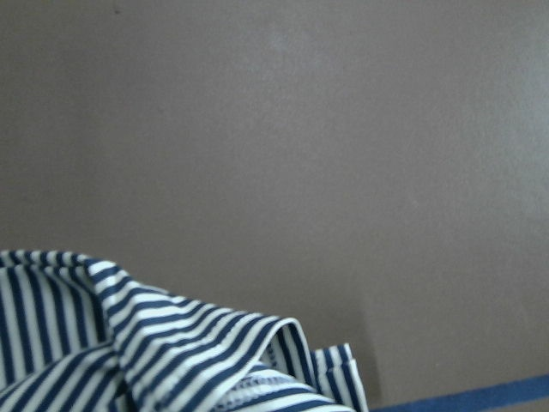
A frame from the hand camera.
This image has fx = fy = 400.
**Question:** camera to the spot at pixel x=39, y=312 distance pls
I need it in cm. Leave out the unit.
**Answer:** 14.5

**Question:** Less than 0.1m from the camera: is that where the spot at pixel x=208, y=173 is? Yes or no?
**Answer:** No

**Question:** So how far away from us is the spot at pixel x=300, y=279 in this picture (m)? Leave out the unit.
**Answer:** 0.170

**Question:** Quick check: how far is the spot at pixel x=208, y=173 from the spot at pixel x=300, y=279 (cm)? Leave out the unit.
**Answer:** 6.0

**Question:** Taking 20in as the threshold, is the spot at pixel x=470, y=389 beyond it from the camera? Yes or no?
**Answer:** No

